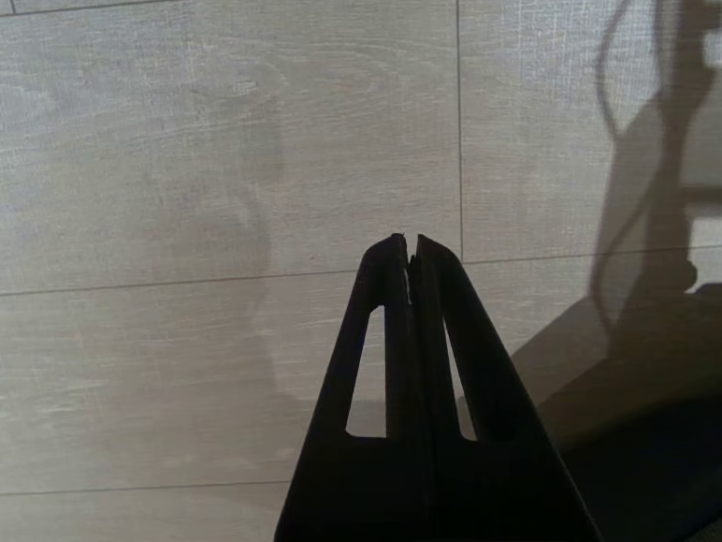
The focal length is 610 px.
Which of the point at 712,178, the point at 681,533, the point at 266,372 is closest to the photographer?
the point at 681,533

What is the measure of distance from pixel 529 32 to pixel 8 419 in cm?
51.5

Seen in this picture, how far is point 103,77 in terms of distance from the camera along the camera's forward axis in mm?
410

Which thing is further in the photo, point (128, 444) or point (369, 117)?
point (128, 444)

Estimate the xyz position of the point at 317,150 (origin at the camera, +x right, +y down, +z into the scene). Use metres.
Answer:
(-0.030, -0.085, 0.427)

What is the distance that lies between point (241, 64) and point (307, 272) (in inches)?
6.09

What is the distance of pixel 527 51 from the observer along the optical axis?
400mm

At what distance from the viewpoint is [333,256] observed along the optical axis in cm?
45.6

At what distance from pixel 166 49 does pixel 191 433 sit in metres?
0.31

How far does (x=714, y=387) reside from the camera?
496 millimetres

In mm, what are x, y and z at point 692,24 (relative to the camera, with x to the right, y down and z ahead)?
(213, -158, 393)

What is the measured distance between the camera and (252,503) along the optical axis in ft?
1.79

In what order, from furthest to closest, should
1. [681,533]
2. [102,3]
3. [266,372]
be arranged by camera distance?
[266,372] → [102,3] → [681,533]

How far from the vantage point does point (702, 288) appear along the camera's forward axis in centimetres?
46.3

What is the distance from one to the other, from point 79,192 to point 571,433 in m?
0.44

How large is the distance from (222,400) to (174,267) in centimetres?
12.2

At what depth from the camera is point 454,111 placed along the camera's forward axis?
0.42 metres

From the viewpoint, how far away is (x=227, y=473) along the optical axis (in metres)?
0.53

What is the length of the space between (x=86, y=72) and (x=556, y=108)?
0.32m

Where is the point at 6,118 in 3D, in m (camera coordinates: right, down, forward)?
(-0.247, -0.107, 0.421)

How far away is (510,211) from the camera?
1.450ft

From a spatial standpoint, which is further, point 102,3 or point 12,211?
point 12,211

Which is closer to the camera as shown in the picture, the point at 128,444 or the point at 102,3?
the point at 102,3
